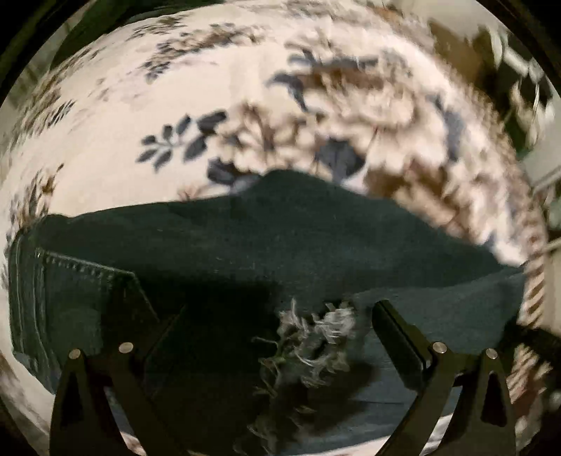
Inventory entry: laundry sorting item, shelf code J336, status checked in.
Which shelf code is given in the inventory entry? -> Shelf code J336
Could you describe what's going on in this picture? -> A dark garment with visible stitching lies rumpled on a cream fabric printed with flowers and leaves. The black fingers of a gripper reach in from the bottom edge on both sides, close to the garment.
Is the floral bedspread @ x=245, y=105 at a shallower depth than the dark denim pants @ x=281, y=246? Yes or no? -> no
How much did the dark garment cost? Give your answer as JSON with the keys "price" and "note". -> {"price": null, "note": "The photo doesn't show what the garment cost, so I can't tell."}
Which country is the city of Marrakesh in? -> Morocco
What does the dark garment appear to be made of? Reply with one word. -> Denim
